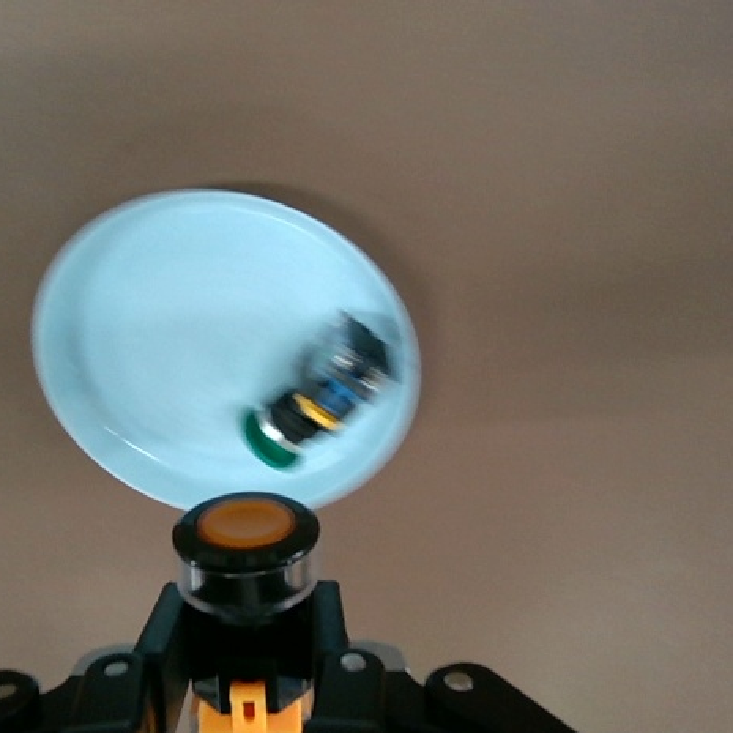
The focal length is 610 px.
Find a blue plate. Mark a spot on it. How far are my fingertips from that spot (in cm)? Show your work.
Where the fingertips would meet: pixel (251, 616), depth ≈ 16.4 cm
Blue plate: pixel (182, 308), depth ≈ 30.0 cm
Forward = object depth - fingertip depth = 30.0 - 16.4 = 13.6 cm
Right of the fingertips ≈ -4.3 cm
Down from the fingertips ≈ -10.0 cm
Total distance = sqrt(forward^2 + right^2 + down^2) = sqrt(13.6^2 + (-4.3)^2 + (-10.0)^2) = 17.4 cm
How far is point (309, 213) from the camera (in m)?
0.273
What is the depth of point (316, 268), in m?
0.283
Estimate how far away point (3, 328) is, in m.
0.316
